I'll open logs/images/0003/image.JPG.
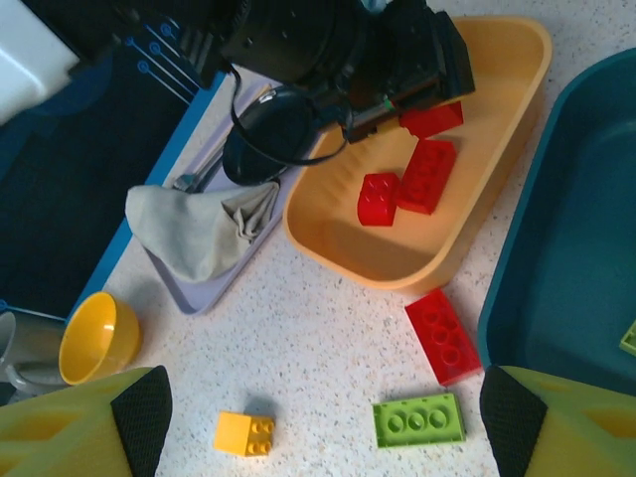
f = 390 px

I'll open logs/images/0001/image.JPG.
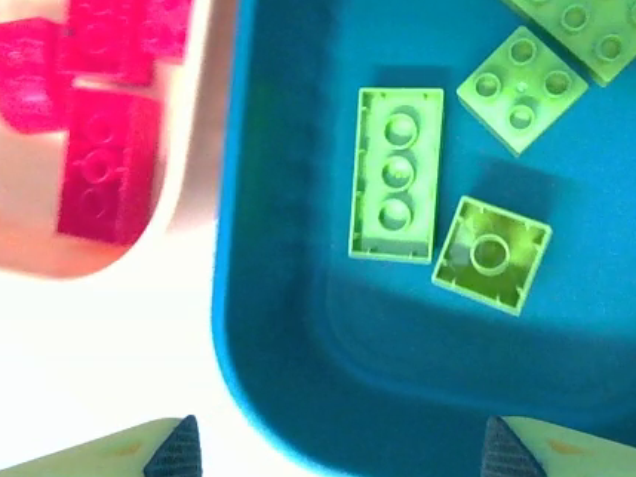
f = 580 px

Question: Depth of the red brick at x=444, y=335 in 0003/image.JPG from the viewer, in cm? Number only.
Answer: 28.6

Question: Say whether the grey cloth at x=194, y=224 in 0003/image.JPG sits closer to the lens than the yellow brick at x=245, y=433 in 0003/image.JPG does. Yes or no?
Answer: no

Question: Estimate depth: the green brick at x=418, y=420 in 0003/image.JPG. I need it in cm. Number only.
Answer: 28.3

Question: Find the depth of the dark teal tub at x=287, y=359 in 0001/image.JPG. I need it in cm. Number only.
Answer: 21.5

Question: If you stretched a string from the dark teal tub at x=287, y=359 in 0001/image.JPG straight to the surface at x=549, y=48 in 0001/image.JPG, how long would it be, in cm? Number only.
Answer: 14.9

